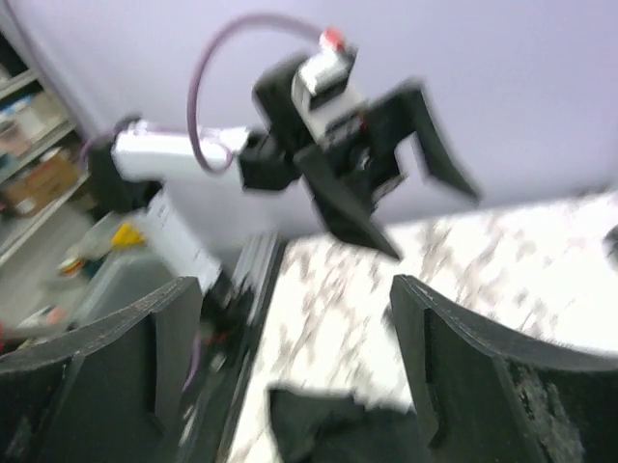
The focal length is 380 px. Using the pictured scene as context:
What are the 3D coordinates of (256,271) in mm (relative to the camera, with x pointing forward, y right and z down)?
(889, -129, 89)

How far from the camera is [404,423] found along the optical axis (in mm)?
522

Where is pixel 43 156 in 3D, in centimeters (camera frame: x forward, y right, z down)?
(212.7, -152.0, -43.6)

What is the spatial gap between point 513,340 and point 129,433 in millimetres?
89

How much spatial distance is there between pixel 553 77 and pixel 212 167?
24.55 inches

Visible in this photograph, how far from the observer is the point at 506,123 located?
2.417 feet

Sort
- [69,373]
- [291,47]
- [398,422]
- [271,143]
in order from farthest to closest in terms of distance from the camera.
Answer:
1. [291,47]
2. [398,422]
3. [271,143]
4. [69,373]

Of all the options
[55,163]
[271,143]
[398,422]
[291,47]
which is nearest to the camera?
[271,143]

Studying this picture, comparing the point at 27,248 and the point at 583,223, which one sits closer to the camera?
the point at 583,223

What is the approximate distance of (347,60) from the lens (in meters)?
0.315

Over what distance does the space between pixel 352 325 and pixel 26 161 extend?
214.8 centimetres

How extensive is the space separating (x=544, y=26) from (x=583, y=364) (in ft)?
2.465

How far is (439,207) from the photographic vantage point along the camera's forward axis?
875 millimetres

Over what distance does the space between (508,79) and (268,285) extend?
62.6cm

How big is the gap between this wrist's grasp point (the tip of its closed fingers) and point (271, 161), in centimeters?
30.7

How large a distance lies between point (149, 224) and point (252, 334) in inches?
11.88

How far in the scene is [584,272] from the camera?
62.6cm

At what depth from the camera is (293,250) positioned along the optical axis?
0.907 metres

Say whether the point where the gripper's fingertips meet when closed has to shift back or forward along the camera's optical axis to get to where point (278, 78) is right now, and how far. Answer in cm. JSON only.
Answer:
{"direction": "forward", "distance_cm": 22.6}

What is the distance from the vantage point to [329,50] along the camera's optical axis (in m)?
0.313

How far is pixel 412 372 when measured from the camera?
0.393ft

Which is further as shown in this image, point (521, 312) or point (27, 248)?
point (27, 248)

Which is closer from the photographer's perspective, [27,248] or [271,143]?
[271,143]

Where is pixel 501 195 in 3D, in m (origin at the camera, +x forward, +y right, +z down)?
(0.844, 0.425, -0.086)

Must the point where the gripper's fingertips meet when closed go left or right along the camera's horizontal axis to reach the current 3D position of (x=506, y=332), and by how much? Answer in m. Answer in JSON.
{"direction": "right", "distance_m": 0.051}

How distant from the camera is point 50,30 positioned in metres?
0.741

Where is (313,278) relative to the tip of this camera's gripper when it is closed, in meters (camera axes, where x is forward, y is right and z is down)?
(0.668, 0.010, 0.077)
